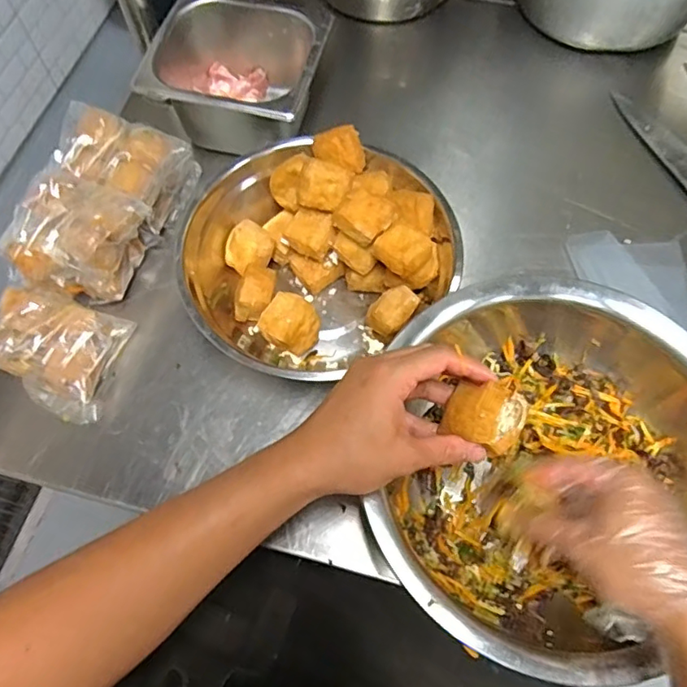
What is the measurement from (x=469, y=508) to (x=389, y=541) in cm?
12.5

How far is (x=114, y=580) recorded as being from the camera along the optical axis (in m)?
0.303

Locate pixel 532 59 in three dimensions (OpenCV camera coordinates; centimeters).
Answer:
(25.1, -37.7, 76.0)

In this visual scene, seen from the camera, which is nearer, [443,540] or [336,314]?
[443,540]

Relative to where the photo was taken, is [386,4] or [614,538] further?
[386,4]

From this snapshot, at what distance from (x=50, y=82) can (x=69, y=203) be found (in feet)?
5.222

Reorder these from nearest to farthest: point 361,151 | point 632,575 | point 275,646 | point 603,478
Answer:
1. point 632,575
2. point 603,478
3. point 275,646
4. point 361,151

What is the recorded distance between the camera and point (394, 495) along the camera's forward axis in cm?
44.7

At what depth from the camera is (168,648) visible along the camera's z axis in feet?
1.405

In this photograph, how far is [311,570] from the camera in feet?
1.676

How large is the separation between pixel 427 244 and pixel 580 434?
8.16 inches

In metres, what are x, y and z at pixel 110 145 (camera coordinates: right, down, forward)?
(-0.237, -0.201, 0.569)

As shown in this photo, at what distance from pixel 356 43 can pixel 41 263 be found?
551 millimetres

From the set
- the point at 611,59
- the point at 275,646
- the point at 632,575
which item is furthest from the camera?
the point at 611,59

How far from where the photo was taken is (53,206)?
1.696 feet

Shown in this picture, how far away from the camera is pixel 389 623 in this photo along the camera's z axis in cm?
49.6

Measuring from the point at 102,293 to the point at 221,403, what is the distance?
0.526 ft

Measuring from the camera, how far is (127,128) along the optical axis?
1.882ft

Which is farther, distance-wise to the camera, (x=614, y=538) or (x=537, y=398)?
(x=537, y=398)

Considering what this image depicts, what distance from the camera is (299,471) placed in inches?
13.35

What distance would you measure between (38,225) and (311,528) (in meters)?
0.371

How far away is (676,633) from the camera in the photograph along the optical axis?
11.56 inches

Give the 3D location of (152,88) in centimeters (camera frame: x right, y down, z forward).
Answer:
(-19.4, -25.8, 57.2)
